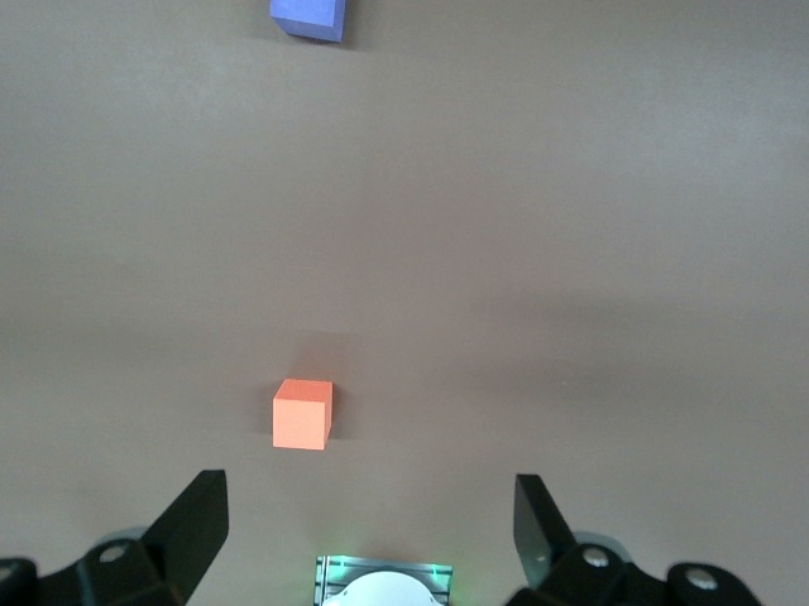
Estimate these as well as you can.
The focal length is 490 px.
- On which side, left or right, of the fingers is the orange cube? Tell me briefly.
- Left, judging by the image.
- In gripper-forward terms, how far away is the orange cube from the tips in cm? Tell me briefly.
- Something like 39.3 centimetres.
